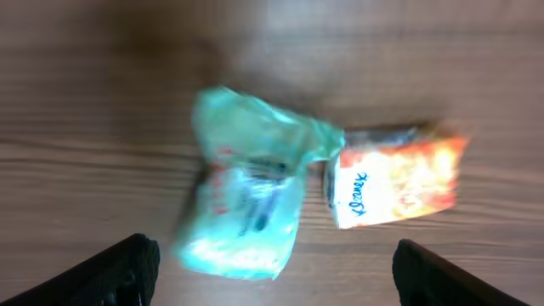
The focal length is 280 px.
The point at (x=130, y=18) or the point at (x=164, y=206): which one is nearer the camera?
The point at (x=130, y=18).
The point at (x=335, y=59) or the point at (x=523, y=135): which one is nearer the camera?
The point at (x=335, y=59).
The point at (x=282, y=44) or the point at (x=433, y=195): which one is nearer the camera?
The point at (x=282, y=44).
Say the depth of the point at (x=105, y=138).
16.3 centimetres.
Please give distance of the point at (x=164, y=206) from the point at (x=523, y=135).
26.0 centimetres.
Calculate the distance from the point at (x=130, y=18) to the point at (x=282, y=44).
7.9 centimetres.
Based on this photo, what's the distance between the point at (x=105, y=138) and the point at (x=335, y=59)?
14.3 centimetres.
